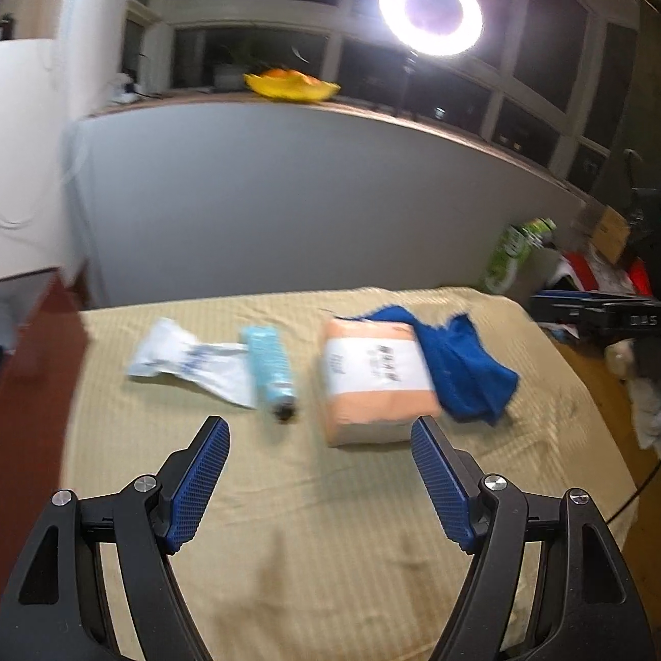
<question>Which side edge of the image is the cloth at (464, 366) close to, right or left?</question>
<answer>right</answer>
<question>Measuring each object's horizontal distance from the right edge of the image, which is closer, the tissue pack at (375, 382) or the white wrapper at (189, 364)?</question>
<answer>the tissue pack</answer>
<question>If a detector's box for the tissue pack at (375, 382) landed squarely on the light-blue tube at (271, 371), is the box displaced to the left or right of where it belongs?</question>
<answer>left</answer>
<question>Suppose you stand behind the camera facing the same way. Which shoulder, left or right, is the white wrapper at (189, 364) closer to?</question>
<answer>left</answer>
